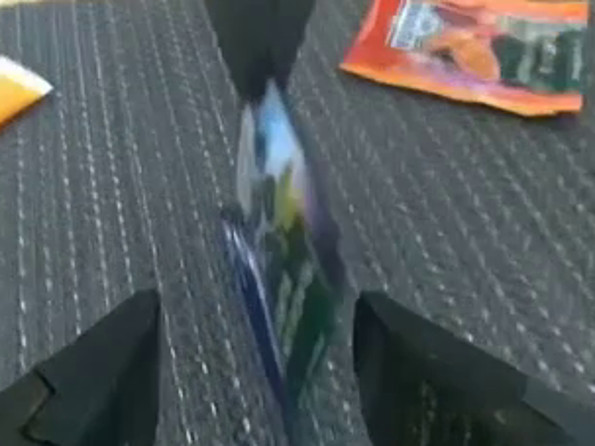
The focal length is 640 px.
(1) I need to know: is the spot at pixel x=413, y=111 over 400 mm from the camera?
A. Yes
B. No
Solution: B
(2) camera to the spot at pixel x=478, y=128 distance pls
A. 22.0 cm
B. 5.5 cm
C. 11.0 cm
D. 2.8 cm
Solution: A
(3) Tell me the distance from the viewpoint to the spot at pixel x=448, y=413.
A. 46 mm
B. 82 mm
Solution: B
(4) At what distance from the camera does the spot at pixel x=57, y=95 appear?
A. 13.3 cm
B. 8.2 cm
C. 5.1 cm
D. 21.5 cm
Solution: D
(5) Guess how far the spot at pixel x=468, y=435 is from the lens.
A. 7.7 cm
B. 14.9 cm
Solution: A
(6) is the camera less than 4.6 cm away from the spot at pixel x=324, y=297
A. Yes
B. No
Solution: B
